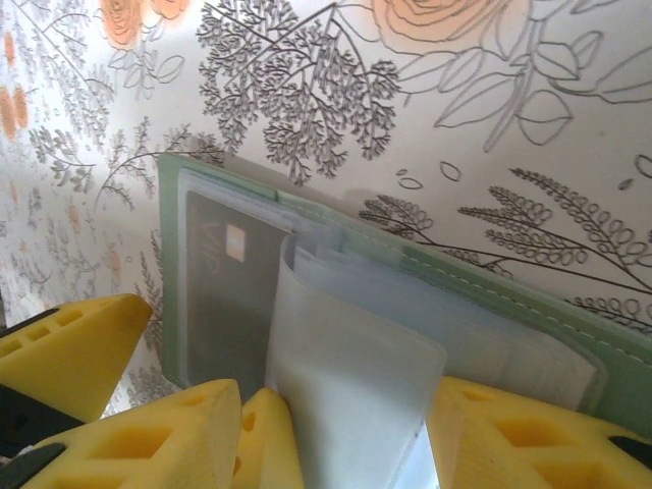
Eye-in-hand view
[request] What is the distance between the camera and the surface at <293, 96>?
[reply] 11.4cm
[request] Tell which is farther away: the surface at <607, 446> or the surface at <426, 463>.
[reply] The surface at <426, 463>
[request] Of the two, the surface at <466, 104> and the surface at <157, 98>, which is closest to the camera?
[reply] The surface at <466, 104>
